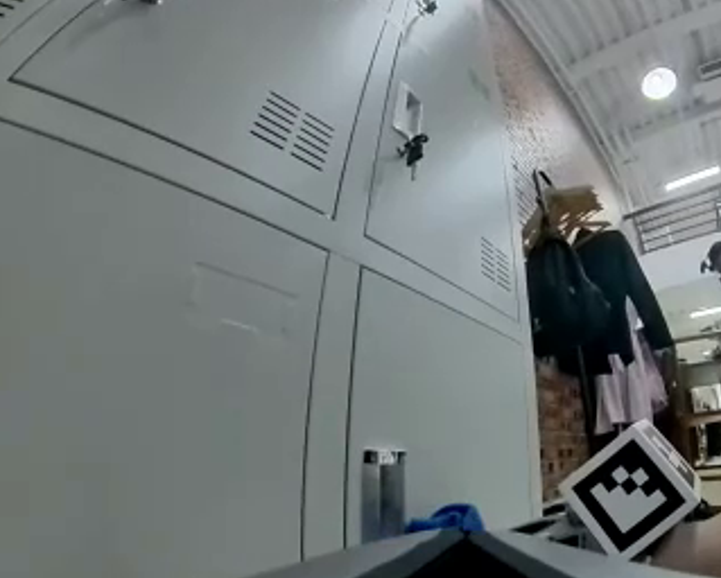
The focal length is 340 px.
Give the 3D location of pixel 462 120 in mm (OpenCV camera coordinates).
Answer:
(149, -279, 533)

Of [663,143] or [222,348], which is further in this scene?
[663,143]

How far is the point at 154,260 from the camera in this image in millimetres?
198

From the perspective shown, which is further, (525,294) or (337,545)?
(525,294)

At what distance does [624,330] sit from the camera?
0.98 m

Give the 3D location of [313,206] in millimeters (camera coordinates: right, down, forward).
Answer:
(-38, -65, 283)

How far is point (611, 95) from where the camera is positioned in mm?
3067

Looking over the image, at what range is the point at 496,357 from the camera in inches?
14.36

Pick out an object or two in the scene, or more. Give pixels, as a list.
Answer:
- cloth [439, 522]

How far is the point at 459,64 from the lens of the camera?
0.63m

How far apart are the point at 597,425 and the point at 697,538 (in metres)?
1.25

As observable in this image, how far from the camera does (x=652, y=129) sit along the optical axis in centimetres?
298.8

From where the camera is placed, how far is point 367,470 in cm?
22.2

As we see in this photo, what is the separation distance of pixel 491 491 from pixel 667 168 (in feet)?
15.54

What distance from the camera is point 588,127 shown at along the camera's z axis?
347.2 cm

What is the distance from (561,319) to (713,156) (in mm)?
4304

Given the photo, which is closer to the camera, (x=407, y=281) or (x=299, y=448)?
(x=299, y=448)

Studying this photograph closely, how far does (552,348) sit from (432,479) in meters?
0.83
